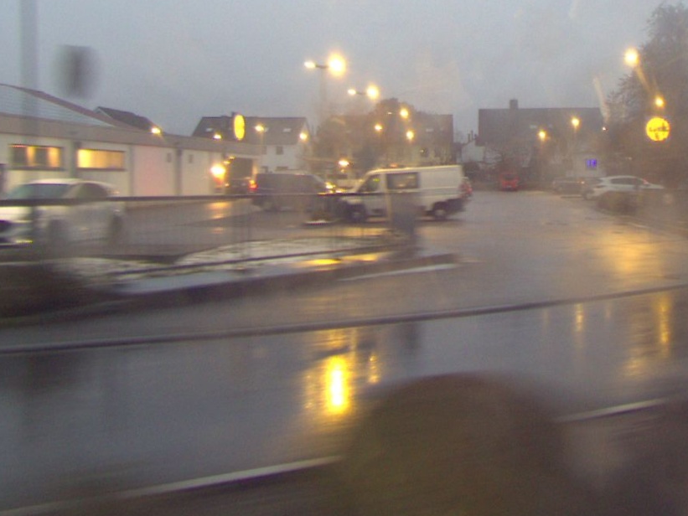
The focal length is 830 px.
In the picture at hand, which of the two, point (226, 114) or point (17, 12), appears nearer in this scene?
point (17, 12)

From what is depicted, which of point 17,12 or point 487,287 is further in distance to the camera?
point 17,12

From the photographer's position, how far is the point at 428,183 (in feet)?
111

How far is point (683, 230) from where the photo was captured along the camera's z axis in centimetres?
2056

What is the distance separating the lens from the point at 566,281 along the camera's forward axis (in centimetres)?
1154

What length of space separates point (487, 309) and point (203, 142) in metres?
48.2

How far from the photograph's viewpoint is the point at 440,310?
9.69 meters

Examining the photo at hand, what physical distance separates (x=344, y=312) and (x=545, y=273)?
4192 millimetres

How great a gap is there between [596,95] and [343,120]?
13.5 meters

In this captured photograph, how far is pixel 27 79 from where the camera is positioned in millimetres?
17052

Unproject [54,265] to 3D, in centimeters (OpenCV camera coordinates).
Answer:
(-307, 5, 946)

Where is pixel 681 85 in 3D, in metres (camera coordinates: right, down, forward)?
(17.21, -8.38, 39.74)

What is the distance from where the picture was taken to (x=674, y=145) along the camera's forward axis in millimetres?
38798

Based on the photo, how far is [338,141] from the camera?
120ft

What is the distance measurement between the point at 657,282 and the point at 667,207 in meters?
15.5

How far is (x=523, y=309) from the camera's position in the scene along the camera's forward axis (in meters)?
10.2

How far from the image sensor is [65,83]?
31.5 feet

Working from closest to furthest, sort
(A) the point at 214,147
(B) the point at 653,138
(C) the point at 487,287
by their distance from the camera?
(C) the point at 487,287, (B) the point at 653,138, (A) the point at 214,147

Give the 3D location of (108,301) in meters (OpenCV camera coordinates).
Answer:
(-2.51, 0.42, 9.45)

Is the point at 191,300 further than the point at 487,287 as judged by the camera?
No

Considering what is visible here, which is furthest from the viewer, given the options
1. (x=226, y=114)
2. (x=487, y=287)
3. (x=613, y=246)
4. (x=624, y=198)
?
(x=226, y=114)

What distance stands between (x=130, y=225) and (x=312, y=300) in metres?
2.36

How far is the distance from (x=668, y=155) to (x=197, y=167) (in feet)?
98.2
